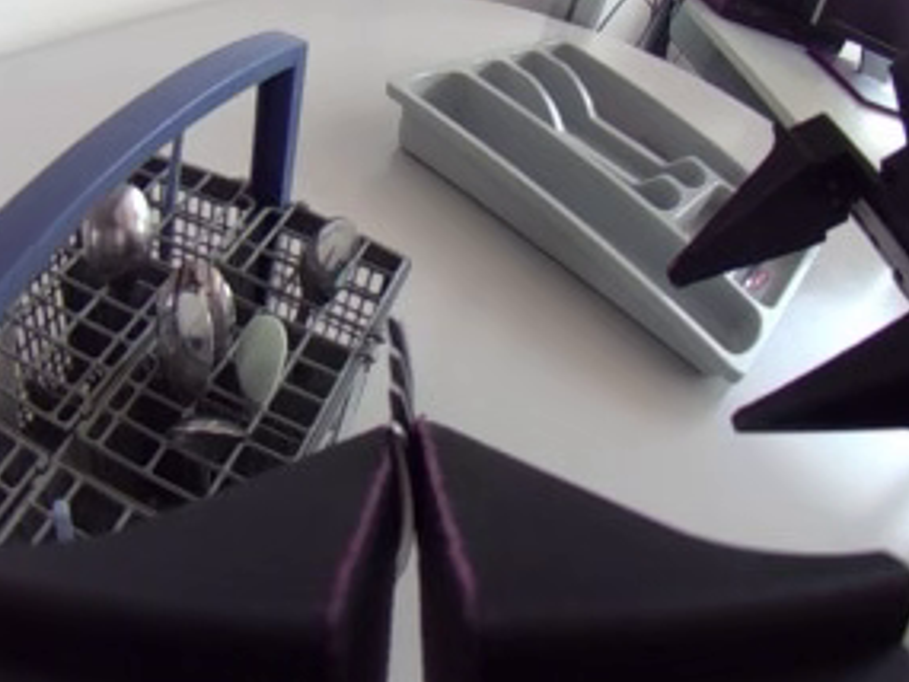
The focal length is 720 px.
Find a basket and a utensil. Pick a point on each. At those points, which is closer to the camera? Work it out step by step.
Basket: pixel (7, 447), depth ≈ 20.6 cm
Utensil: pixel (326, 259), depth ≈ 28.5 cm
Depths: 20.6 < 28.5
Closer: basket
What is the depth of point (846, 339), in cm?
57.6
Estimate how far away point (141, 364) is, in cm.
24.0
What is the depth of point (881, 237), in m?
0.238
